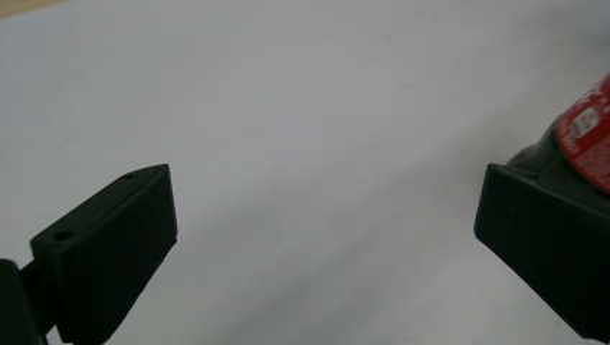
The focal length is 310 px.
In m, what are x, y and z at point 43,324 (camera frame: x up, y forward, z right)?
(-0.027, 0.056, -0.047)

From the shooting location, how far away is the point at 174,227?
0.092 meters

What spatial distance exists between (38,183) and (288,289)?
18.4 centimetres

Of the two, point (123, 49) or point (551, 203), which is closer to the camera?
point (551, 203)

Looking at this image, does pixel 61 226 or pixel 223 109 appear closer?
pixel 61 226

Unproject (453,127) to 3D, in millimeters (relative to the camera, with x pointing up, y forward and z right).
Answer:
(36, 243, 116)

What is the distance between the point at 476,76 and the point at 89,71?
33.6 cm

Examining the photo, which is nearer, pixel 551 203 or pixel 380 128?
pixel 551 203

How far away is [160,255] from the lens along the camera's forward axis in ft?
0.278

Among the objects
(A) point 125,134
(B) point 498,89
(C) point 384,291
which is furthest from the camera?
(B) point 498,89

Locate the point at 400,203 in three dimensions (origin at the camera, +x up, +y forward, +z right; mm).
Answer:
(-21, 209, 64)

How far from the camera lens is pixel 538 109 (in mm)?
254

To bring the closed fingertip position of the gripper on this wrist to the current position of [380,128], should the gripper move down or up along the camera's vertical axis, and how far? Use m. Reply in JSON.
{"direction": "up", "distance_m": 0.036}

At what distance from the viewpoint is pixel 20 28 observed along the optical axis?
294 mm

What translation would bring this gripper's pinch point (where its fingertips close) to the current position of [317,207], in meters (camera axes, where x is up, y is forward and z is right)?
(-0.021, 0.095, -0.002)

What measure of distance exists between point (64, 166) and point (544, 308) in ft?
1.045

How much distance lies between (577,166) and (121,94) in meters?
0.307

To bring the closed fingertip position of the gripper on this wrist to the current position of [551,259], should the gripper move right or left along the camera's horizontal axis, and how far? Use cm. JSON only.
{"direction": "right", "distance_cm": 4.7}

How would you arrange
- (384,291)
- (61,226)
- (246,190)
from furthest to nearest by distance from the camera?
(246,190) → (384,291) → (61,226)

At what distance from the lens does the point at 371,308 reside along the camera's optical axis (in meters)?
0.175

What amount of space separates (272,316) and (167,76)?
21.1cm

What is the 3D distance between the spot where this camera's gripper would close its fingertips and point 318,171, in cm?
10.8

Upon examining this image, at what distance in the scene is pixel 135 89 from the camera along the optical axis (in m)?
0.256

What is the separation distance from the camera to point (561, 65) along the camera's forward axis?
28.3cm

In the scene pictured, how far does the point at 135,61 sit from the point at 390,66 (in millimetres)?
225

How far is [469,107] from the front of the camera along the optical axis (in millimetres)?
254

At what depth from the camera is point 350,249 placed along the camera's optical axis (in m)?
0.192
